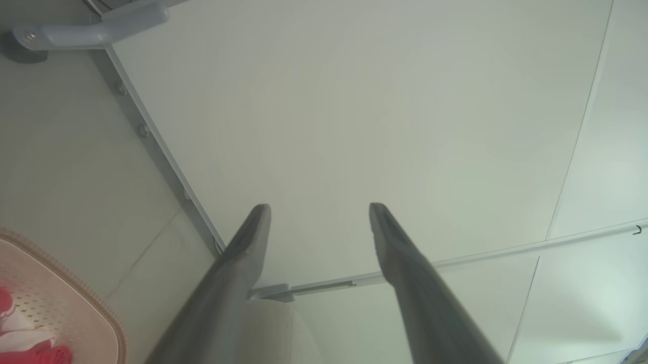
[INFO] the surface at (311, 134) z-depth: 26.1 inches
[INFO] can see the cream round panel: No
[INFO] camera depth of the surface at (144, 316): 22.5 inches
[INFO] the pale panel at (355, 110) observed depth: 24.7 inches
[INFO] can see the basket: Yes
